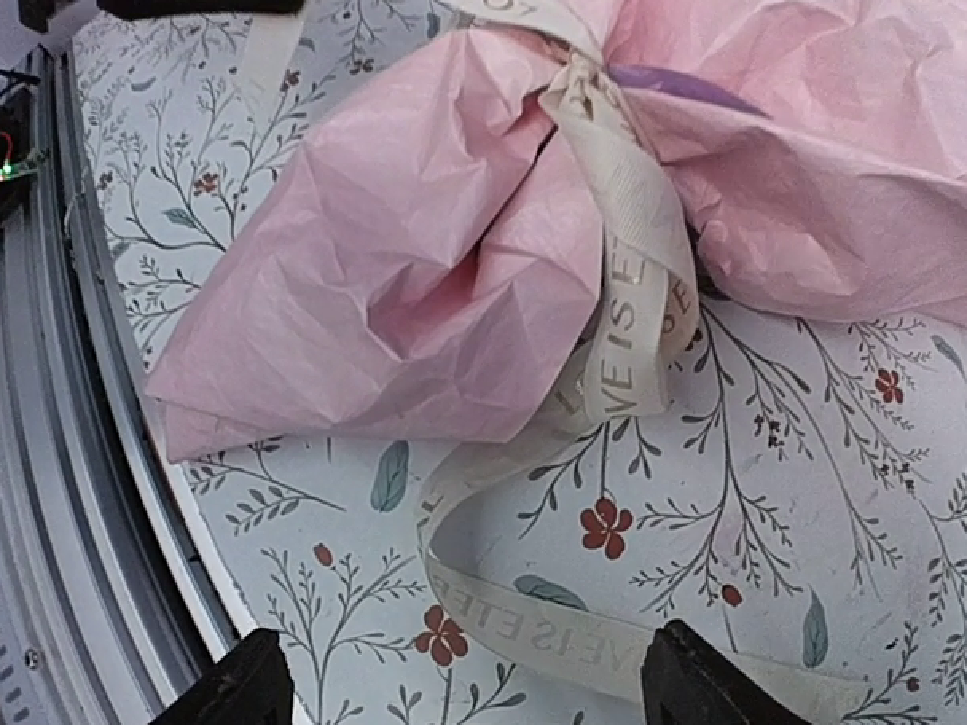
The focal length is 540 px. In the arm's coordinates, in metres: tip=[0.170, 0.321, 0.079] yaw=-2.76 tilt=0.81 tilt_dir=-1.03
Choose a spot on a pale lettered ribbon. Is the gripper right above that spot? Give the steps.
Pale lettered ribbon: pixel (614, 375)
Going straight down, the gripper lands at: (504, 621)
Gap right in the image: about 0.034 m
Gap up in the image: about 0.062 m
Image right, in the arm's axes = (cos(yaw), sin(yaw)) = (cos(-2.76), sin(-2.76)) = (-0.928, -0.372)
Image up, in the arm's axes = (-sin(yaw), cos(yaw)) = (0.372, -0.928)
Move = gap right * image right + gap up * image up = 0.034 * (-0.928, -0.372) + 0.062 * (0.372, -0.928) = (-0.008, -0.070) m
Target = tip + move = (0.170, 0.321) + (-0.008, -0.070) = (0.162, 0.251) m
Length of the move = sqrt((-0.008)^2 + (-0.070)^2) = 0.070 m
Lined up (within 0.02 m)? 0.070 >= 0.02, so no
